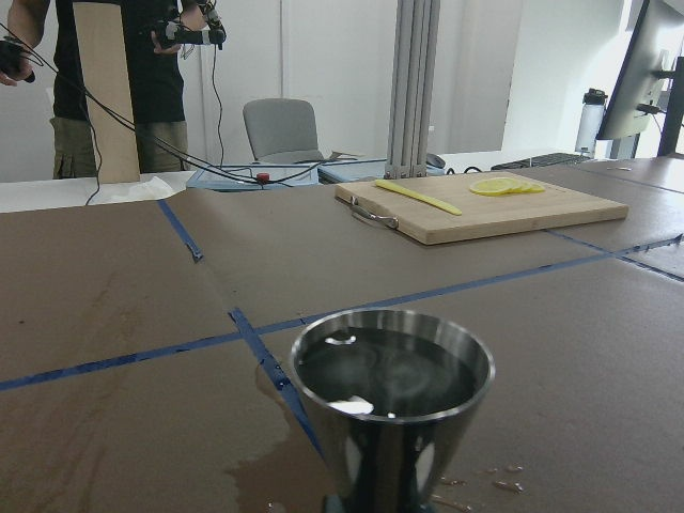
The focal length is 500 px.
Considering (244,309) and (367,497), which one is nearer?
(367,497)

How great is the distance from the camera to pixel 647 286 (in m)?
0.458

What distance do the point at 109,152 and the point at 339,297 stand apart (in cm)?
97.8

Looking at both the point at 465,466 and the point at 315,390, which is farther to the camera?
the point at 465,466

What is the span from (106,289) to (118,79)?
903 mm

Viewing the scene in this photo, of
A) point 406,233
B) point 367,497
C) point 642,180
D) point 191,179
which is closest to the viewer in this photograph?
point 367,497

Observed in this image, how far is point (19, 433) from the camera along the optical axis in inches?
10.08

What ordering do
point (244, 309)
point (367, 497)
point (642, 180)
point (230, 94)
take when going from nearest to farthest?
point (367, 497), point (244, 309), point (642, 180), point (230, 94)

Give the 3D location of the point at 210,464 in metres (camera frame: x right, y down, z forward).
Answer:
(-0.064, 0.099, 0.240)

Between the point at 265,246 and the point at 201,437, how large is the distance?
29.1cm

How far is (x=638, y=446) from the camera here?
260mm

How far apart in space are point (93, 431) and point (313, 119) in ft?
7.691

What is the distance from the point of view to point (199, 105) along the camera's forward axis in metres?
2.473

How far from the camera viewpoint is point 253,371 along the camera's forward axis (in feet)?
1.031

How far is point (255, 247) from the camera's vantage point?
52.4 centimetres

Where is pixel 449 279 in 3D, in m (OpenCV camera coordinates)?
(0.099, 0.019, 0.460)

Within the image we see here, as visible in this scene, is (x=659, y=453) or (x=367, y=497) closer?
(x=367, y=497)

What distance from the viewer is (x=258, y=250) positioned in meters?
0.517

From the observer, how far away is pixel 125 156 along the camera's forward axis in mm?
1194

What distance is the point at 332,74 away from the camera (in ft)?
9.062

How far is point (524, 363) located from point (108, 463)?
9.95 inches

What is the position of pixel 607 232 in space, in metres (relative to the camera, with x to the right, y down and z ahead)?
(0.325, -0.033, 0.609)

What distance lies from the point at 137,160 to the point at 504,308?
1063mm
